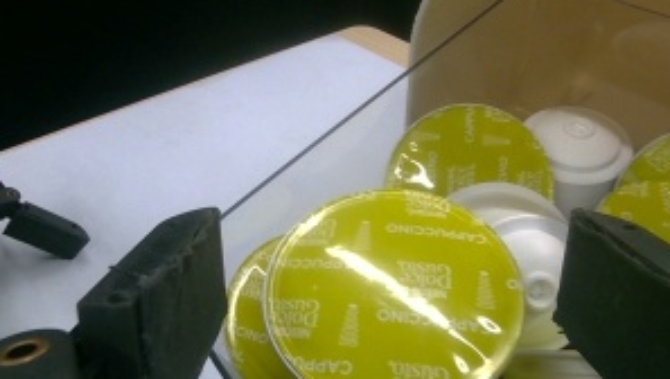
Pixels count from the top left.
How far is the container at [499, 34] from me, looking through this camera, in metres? 0.181 m
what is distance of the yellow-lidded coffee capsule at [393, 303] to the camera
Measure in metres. 0.098 m
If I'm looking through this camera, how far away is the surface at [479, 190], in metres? 0.143 m
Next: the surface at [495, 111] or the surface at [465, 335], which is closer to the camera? The surface at [465, 335]
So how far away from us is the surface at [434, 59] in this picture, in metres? 0.162 m
